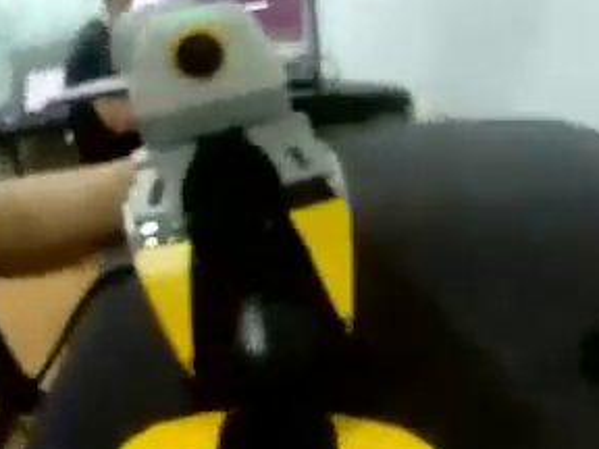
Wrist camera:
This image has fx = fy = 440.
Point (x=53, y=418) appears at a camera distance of 13.3 centimetres.
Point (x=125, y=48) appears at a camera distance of 19.5 centimetres.
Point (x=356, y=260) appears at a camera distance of 24.2 centimetres.
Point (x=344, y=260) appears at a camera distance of 13.4 centimetres.
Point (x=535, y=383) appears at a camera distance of 13.6 centimetres.
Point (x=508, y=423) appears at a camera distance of 12.1 centimetres.
